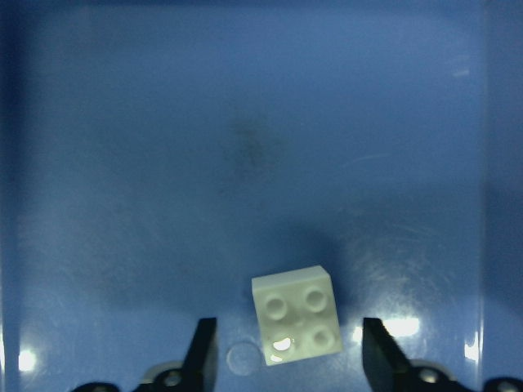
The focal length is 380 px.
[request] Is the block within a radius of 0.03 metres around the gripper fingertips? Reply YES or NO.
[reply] YES
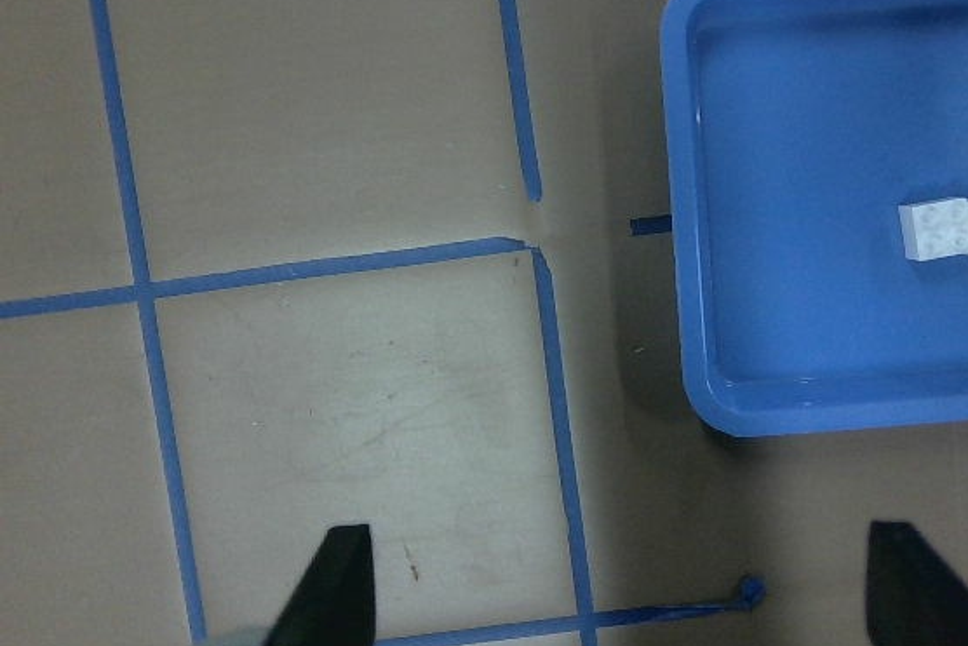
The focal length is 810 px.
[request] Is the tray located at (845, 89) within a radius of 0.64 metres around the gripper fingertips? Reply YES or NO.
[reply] YES
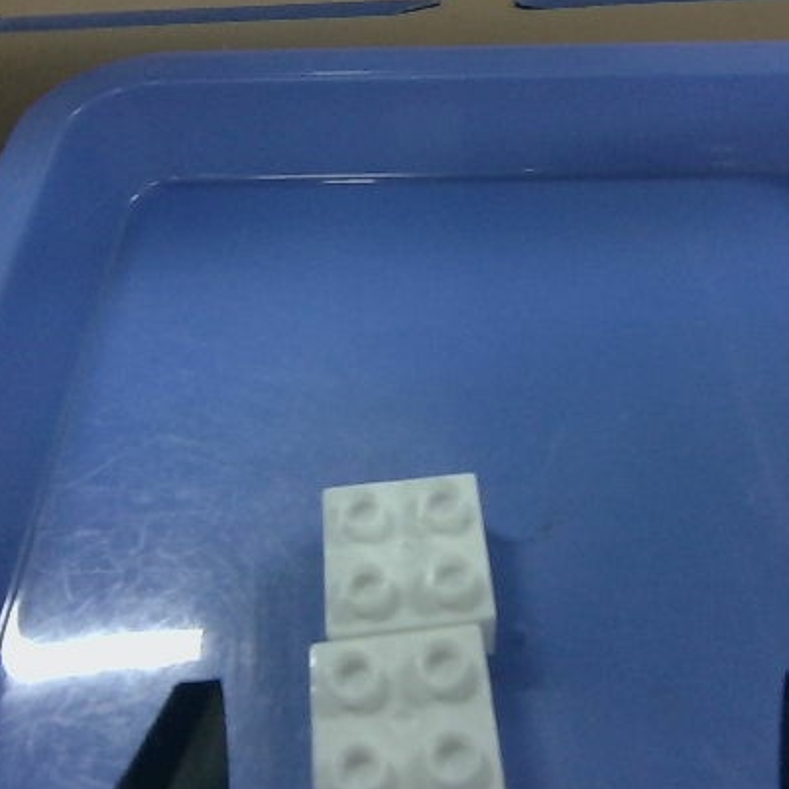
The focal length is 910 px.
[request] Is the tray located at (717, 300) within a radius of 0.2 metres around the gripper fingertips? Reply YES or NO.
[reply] YES
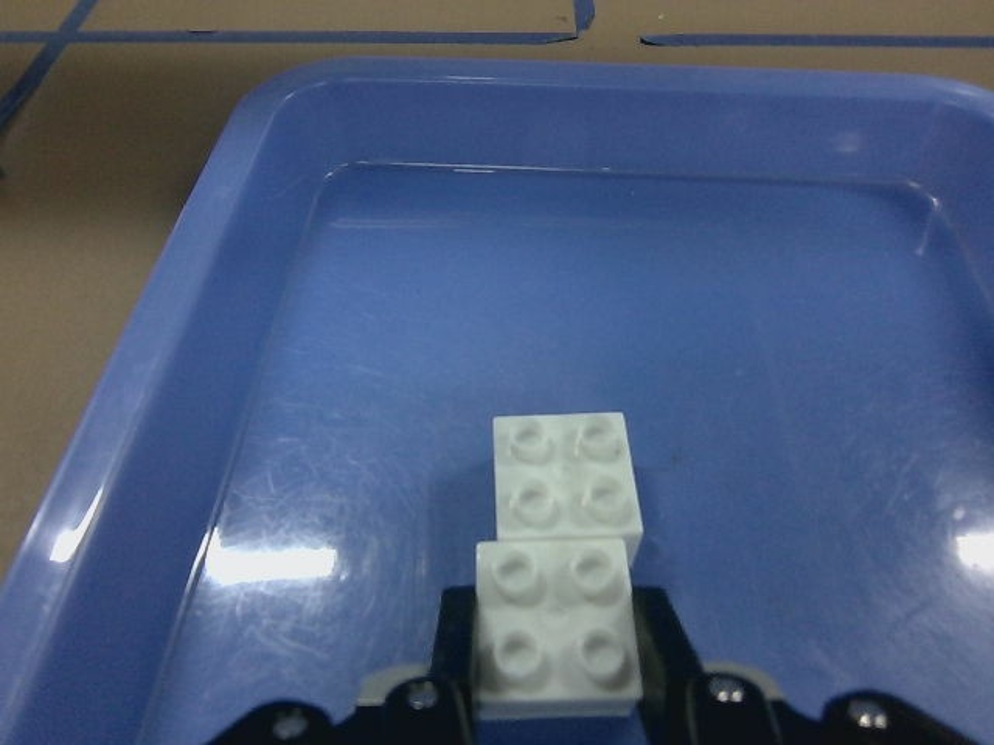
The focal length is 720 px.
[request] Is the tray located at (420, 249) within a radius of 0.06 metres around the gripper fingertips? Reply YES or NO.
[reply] NO
